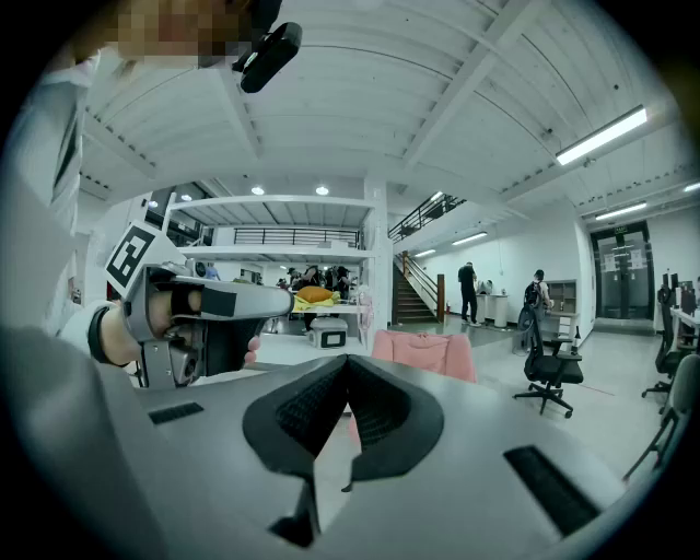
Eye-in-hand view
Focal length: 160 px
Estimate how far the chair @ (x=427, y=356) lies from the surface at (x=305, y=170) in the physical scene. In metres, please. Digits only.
2.29
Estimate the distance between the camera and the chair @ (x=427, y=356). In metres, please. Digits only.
0.96
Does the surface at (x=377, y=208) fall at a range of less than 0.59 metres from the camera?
nope
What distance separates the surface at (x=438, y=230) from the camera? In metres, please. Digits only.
4.09
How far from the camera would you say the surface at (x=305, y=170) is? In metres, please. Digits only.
1.81
